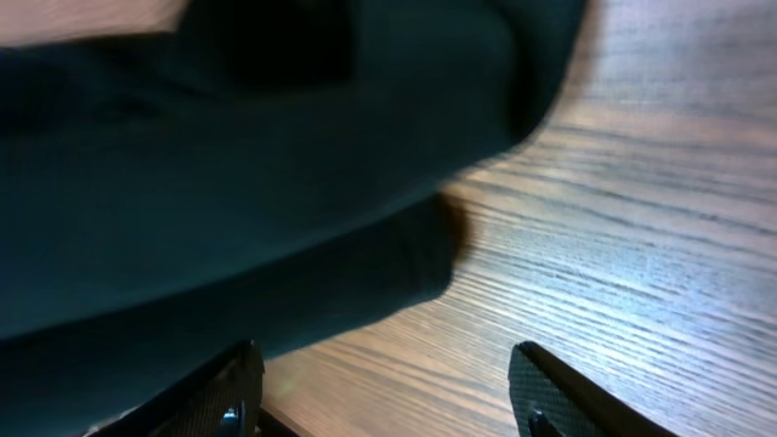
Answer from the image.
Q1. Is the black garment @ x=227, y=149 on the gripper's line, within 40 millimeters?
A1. No

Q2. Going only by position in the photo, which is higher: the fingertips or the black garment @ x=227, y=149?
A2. The black garment @ x=227, y=149

